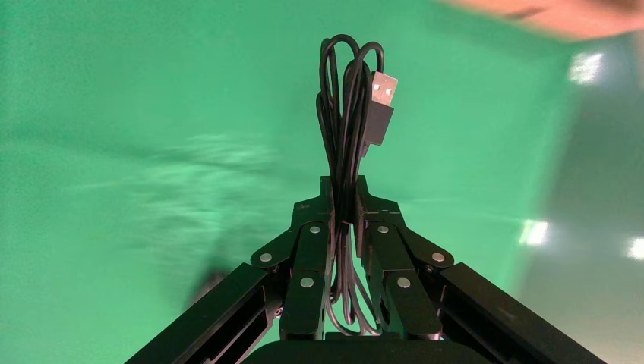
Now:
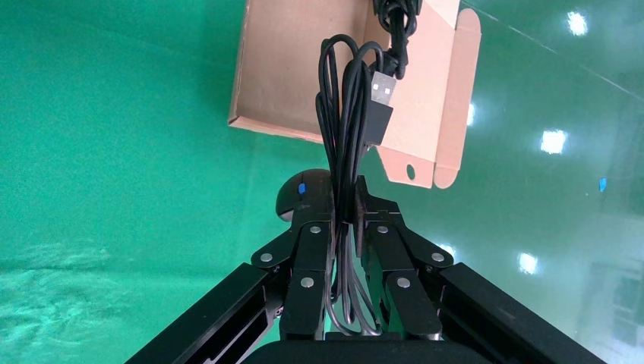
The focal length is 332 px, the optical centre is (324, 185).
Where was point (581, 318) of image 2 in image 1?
out of view
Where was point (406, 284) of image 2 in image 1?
on the gripper
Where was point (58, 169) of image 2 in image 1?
[227, 36]
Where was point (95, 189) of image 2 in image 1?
[266, 68]
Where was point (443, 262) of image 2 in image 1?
on the gripper
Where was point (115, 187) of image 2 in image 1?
[289, 67]
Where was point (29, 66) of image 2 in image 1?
out of view
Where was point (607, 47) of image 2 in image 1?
out of view
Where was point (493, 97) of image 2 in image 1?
out of view
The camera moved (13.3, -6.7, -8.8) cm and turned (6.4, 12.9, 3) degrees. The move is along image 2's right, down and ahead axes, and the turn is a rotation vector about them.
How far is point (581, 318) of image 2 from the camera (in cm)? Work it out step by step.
Same point in image 1: out of view, so can't triangulate
Depth by eye ~ 79.4 cm
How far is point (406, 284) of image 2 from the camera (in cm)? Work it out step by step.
Same point in image 1: it moves with the camera, so can't triangulate
Depth by eye ~ 8.8 cm
